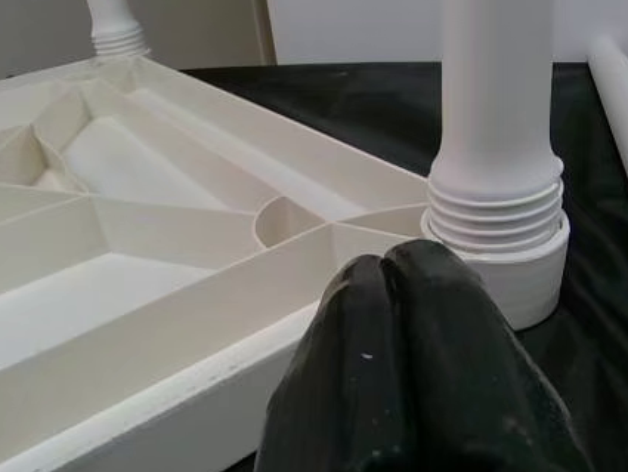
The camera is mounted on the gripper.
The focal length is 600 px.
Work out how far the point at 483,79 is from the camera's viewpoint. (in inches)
6.4 inches

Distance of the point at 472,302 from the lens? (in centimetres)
7.0 centimetres

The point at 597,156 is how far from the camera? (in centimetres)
30.4 centimetres

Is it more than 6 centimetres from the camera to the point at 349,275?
yes

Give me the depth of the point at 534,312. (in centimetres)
19.1 centimetres

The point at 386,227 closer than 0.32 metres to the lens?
yes

